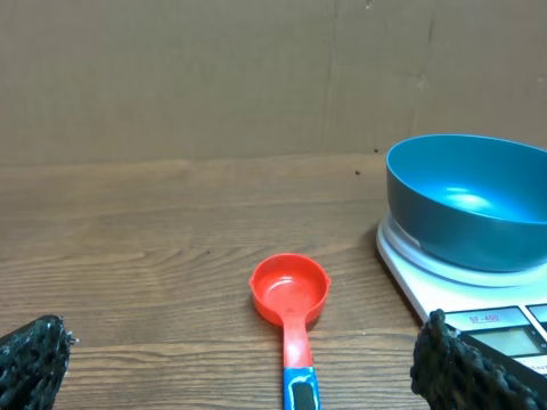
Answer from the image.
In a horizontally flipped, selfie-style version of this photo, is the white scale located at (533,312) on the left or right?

Left.

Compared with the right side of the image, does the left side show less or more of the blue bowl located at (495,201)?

Less.

